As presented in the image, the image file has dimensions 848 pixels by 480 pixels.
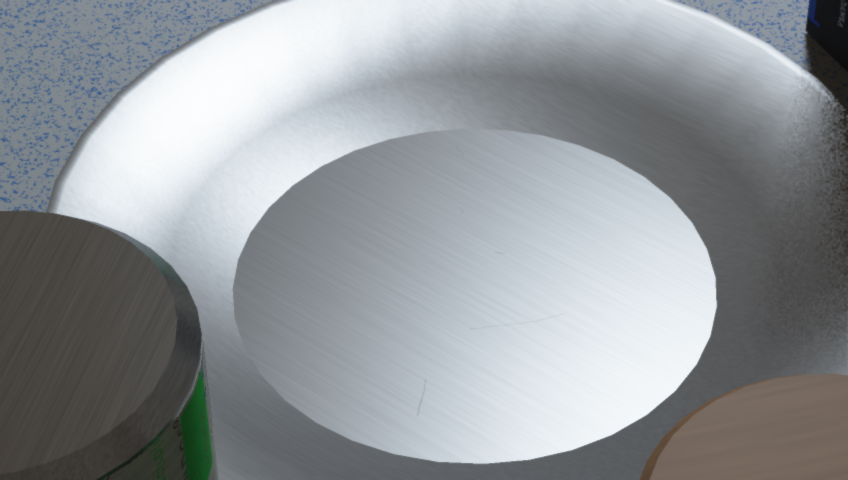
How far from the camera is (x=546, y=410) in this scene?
52.2cm

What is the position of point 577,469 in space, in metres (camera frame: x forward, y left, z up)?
(0.504, -0.034, -0.052)

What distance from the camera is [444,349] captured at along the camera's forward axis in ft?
1.762

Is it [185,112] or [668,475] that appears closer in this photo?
[668,475]

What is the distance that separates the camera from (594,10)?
60.8cm

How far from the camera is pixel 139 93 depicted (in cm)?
57.9

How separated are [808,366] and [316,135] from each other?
0.496 feet

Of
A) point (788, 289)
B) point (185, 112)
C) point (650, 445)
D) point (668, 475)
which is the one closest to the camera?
point (668, 475)

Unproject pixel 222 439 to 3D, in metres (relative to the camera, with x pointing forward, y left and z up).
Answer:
(0.502, 0.045, -0.045)

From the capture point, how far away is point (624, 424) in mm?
518

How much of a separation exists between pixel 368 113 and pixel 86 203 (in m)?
0.086

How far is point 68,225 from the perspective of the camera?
1.355 ft

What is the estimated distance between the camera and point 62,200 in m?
0.548

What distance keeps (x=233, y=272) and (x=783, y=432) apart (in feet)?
0.674

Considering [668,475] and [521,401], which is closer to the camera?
[668,475]

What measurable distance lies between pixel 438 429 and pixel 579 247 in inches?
2.80

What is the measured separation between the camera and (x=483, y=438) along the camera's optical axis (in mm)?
516

